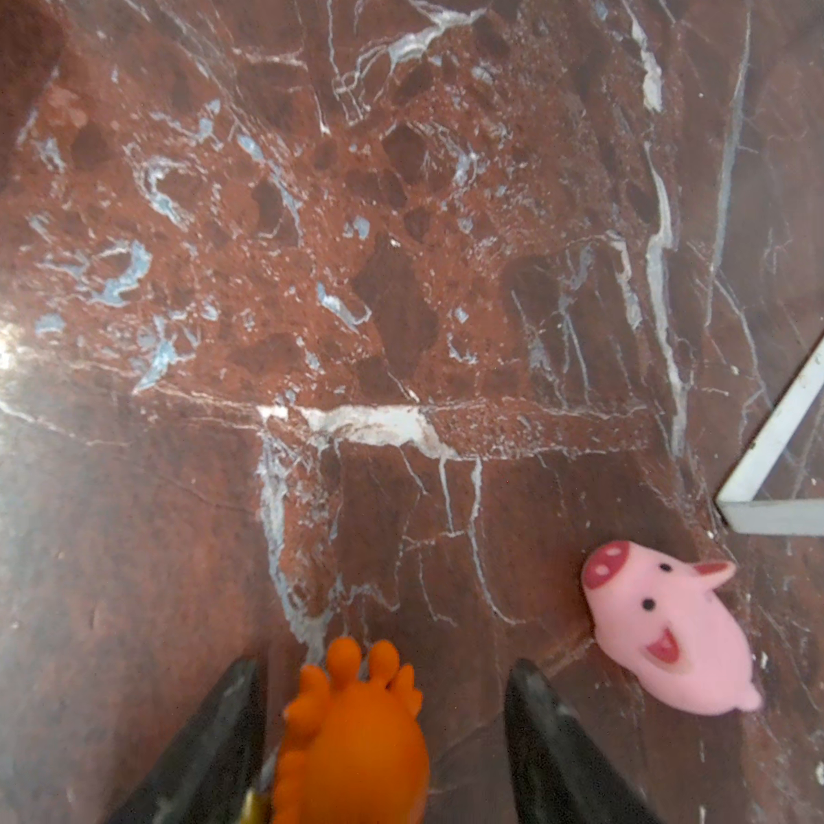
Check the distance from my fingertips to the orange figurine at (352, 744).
My estimate: 1.2 cm.
